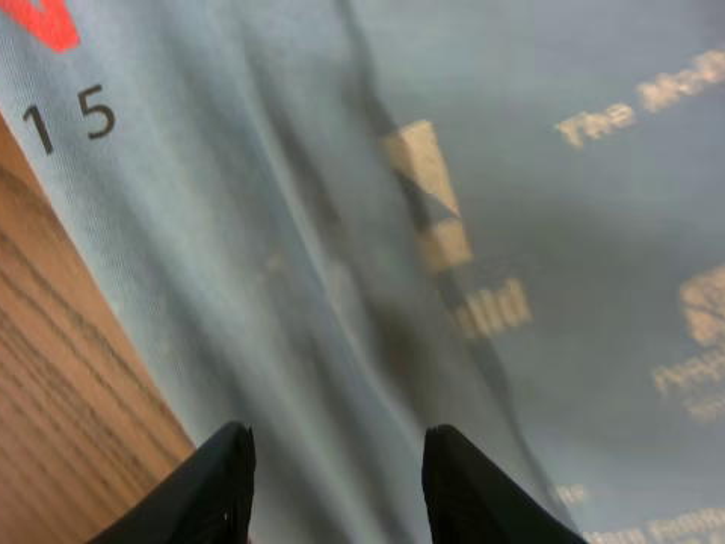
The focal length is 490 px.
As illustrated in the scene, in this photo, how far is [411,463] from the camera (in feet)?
0.497

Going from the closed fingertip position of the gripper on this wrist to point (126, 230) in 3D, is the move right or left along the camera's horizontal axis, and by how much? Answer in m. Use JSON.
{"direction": "left", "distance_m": 0.067}

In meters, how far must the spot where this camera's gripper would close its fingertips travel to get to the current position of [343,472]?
0.064

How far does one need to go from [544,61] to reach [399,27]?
0.129ft

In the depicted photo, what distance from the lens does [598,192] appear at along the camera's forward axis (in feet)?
0.445

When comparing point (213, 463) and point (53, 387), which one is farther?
point (53, 387)

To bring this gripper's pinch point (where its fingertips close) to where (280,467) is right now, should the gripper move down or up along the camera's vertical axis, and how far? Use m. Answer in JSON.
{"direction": "down", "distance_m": 0.027}

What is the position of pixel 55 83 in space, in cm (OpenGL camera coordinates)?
(-9.2, 5.6, -14.0)

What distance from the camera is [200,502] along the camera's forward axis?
0.062m

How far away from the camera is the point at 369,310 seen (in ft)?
0.478

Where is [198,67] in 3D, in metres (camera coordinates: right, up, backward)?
(-0.047, 0.059, -0.138)

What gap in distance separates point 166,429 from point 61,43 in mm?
124

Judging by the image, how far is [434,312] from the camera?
14.5cm

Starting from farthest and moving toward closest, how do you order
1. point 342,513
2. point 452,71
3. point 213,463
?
point 342,513
point 452,71
point 213,463

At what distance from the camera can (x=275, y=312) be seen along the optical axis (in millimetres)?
146

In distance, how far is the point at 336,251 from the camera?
0.144 metres

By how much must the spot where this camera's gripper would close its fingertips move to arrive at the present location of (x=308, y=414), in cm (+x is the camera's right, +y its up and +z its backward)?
(-1.1, -0.9, -5.4)

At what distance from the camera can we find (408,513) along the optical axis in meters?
0.153

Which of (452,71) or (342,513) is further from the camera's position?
(342,513)

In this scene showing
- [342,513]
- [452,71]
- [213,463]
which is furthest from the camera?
[342,513]

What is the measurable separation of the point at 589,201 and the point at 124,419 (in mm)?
158

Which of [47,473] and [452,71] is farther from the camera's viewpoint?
[47,473]

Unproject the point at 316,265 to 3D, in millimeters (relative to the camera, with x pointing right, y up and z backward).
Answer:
(-14, 2, -145)

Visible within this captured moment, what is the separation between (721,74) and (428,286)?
9.2cm

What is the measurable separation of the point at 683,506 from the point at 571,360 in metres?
0.056

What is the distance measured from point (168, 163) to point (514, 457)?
136 millimetres

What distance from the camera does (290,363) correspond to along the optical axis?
0.483 feet
